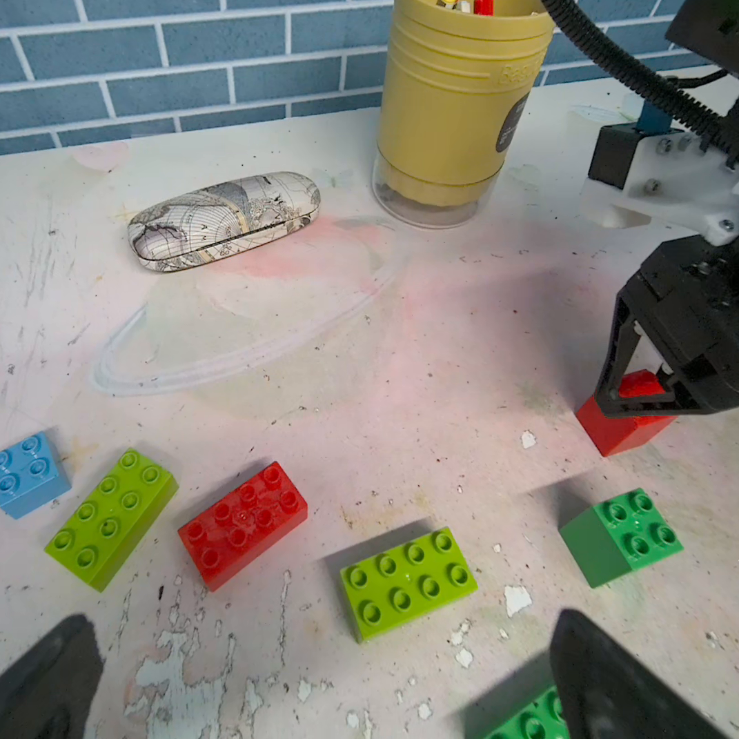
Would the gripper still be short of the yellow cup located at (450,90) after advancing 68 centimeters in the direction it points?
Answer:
no
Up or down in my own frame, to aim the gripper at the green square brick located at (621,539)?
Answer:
down
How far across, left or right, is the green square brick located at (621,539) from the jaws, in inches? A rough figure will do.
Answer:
6 inches right
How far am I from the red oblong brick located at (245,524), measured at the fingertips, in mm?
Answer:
164 millimeters
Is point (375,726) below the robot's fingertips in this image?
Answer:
yes
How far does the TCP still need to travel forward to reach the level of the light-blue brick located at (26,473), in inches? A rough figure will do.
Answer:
6 inches
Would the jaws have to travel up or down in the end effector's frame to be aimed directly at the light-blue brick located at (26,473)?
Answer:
down
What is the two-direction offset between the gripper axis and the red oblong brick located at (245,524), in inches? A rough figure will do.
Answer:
2 inches left; 4 inches down
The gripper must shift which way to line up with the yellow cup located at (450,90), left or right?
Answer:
right
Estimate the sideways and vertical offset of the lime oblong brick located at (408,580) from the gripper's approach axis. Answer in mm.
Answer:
44 millimeters right; 114 millimeters down
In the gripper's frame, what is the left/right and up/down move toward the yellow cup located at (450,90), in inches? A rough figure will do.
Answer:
4 inches right; 4 inches up
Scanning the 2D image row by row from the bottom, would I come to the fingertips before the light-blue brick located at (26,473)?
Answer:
yes
